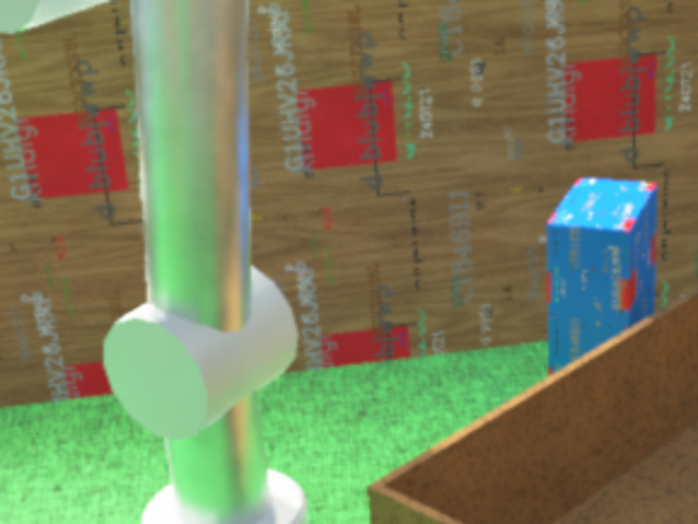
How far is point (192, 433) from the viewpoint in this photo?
95.6cm

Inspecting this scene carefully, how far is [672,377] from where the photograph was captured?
1.11 m

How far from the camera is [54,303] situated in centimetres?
158.9

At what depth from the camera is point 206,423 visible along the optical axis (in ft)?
3.13

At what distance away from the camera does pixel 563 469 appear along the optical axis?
1037mm

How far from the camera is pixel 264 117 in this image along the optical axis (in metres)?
1.53
